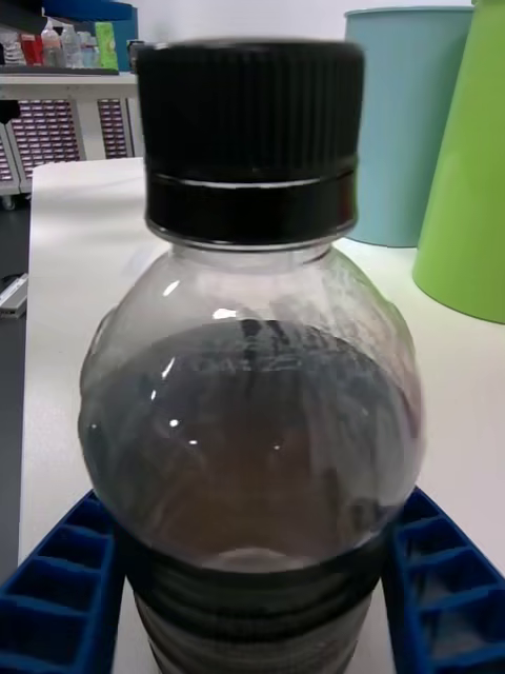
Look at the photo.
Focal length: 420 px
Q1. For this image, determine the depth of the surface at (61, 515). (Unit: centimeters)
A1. Maybe 19.4 cm.

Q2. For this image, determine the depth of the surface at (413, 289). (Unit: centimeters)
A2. Maybe 39.4 cm.

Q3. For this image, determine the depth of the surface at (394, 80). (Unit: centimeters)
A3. Maybe 39.2 cm.

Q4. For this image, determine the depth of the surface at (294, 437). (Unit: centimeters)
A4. Maybe 7.3 cm.

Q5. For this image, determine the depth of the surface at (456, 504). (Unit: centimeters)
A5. Maybe 20.2 cm.

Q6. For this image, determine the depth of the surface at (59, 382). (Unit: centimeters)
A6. Maybe 27.3 cm.

